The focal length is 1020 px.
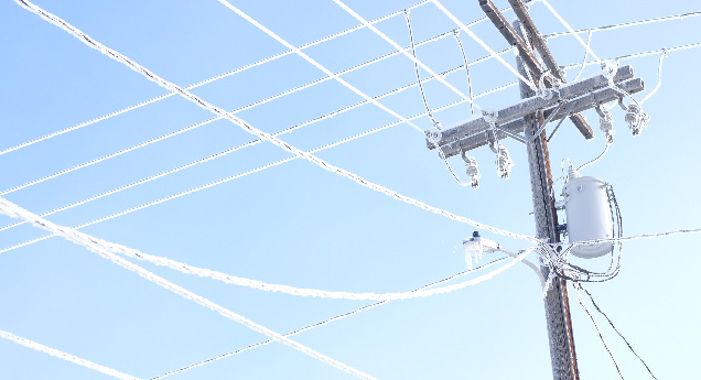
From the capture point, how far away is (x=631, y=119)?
11204 millimetres

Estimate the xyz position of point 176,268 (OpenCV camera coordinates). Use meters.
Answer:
(-0.93, 0.42, 5.44)

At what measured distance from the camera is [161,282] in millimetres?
5534

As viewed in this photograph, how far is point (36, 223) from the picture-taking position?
466 centimetres

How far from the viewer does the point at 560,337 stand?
9.56 m

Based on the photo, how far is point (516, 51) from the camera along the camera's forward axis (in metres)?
11.2

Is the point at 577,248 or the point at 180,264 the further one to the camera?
the point at 577,248

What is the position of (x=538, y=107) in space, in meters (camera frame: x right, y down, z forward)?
(1.97, -0.87, 10.74)

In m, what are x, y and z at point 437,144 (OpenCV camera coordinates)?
(0.95, -0.50, 11.20)

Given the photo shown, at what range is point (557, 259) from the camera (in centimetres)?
1000

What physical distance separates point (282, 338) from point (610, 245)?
5.08 meters

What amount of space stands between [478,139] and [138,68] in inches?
231

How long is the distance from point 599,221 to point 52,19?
6.70 m

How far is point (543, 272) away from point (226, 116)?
4622mm

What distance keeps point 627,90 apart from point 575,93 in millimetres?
637

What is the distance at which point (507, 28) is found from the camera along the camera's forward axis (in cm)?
1089

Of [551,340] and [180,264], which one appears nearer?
[180,264]

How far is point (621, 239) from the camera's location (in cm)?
1036

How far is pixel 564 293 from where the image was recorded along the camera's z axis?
995cm

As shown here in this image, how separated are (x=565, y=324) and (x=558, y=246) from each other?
90 cm
